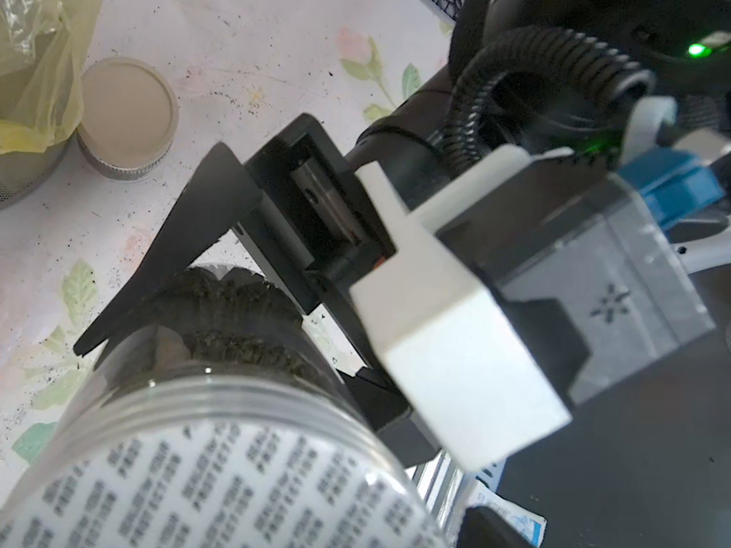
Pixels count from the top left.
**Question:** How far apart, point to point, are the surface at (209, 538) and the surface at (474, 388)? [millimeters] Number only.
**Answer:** 48

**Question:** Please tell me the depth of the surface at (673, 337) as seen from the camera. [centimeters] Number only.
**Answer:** 9.0

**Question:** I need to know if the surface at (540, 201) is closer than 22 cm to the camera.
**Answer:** Yes

